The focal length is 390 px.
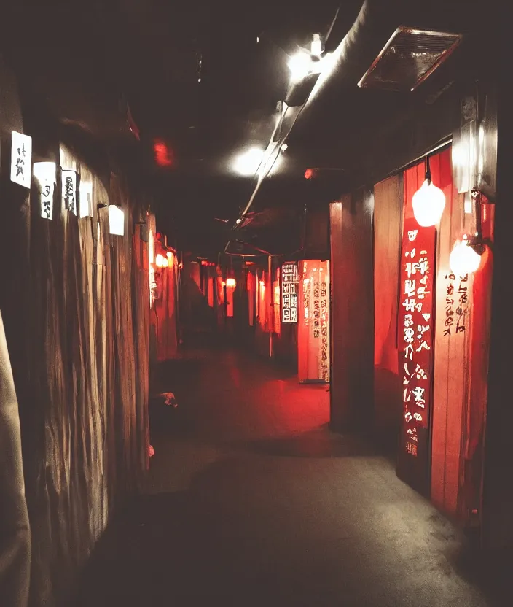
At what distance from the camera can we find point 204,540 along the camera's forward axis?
16.7ft

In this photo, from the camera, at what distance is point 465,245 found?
4.80 meters

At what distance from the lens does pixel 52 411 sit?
140 inches

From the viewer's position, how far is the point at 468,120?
485 cm

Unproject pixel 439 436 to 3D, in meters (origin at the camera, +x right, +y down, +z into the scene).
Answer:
(2.65, 1.93, 5.74)

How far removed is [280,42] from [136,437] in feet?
19.2

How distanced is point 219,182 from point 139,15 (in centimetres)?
650

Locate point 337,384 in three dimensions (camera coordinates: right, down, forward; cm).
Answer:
(190, 188, 921)

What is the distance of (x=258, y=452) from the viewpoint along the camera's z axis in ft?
26.1

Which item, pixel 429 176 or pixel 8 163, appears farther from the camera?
pixel 429 176

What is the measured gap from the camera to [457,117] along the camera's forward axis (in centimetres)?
508

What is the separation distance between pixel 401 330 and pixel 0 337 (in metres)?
5.76

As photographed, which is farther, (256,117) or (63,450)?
(256,117)

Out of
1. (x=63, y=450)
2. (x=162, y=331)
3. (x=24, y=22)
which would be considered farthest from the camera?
(x=162, y=331)

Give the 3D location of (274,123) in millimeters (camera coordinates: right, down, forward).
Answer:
(293, -2945, 6473)

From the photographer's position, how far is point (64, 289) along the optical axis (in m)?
3.88

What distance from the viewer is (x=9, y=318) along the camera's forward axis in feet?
9.84

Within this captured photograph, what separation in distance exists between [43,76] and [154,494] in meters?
5.75

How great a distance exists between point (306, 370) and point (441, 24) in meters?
11.0

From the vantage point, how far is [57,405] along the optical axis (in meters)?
3.65

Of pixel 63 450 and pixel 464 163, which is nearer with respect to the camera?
pixel 63 450

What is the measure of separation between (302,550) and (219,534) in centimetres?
110

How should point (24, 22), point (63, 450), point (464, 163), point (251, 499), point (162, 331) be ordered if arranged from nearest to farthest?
point (24, 22)
point (63, 450)
point (464, 163)
point (251, 499)
point (162, 331)
